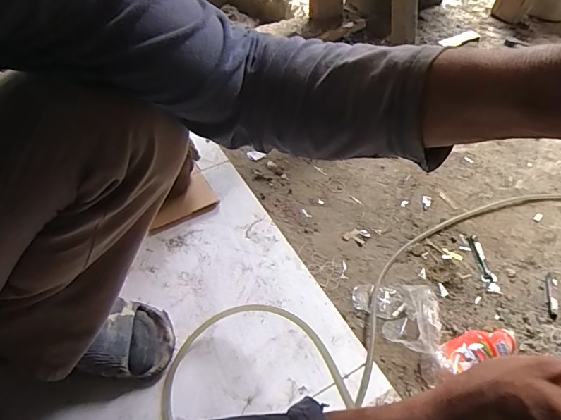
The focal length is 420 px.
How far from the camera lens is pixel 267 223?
815 mm

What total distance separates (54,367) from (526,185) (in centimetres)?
104.6

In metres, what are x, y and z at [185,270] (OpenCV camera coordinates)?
(-0.166, 0.105, 0.739)

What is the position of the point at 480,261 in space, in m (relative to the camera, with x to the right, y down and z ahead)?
(0.420, 0.109, 0.885)

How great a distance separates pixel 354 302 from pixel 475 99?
592 mm

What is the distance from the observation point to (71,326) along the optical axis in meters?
0.527

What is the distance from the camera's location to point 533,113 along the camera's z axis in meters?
0.188

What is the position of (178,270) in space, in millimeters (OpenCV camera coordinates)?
(-179, 105, 739)

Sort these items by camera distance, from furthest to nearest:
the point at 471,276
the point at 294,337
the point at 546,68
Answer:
1. the point at 471,276
2. the point at 294,337
3. the point at 546,68

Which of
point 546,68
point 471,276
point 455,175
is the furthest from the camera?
point 455,175

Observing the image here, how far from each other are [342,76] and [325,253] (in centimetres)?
58.4

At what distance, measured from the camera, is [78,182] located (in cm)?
33.2

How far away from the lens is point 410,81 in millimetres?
244

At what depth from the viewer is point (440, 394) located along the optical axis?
0.242 meters

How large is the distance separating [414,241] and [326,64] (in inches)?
26.11

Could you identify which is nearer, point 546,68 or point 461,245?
point 546,68

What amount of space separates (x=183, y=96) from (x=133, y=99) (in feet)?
0.114

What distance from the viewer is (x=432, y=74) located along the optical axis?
0.758ft

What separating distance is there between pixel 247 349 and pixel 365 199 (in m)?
0.461

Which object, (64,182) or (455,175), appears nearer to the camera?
(64,182)

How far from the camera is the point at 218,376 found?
626 mm

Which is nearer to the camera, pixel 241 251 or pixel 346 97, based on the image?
pixel 346 97

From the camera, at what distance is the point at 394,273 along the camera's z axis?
831 mm
